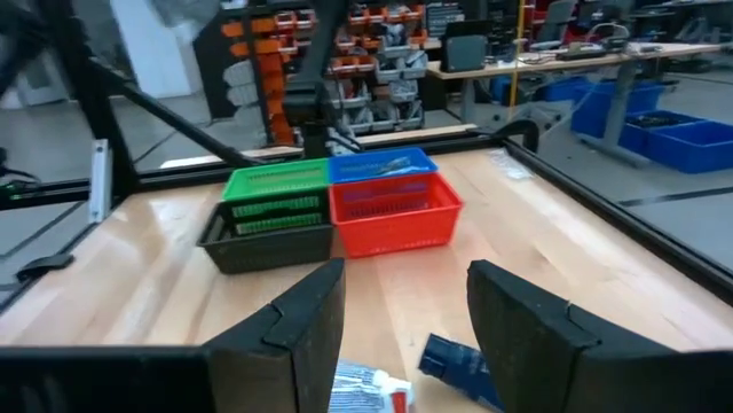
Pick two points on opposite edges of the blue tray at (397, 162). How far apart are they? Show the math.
True size ≈ 15.5 cm
Opposite edges: (329, 170), (430, 158)
Size in pixels = √((430 − 329)² + (170 − 158)²) = 102 px
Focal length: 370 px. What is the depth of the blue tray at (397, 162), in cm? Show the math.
Distance = focal length × true size ÷ size in pixels = 370 × 15.5 ÷ 102 = 56.2 cm
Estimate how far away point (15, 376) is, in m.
0.035
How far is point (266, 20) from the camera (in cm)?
230.9
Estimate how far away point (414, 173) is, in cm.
50.1
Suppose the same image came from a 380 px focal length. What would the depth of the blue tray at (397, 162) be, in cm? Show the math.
Distance = focal length × true size ÷ size in pixels = 380 × 15.5 ÷ 102 = 57.7 cm
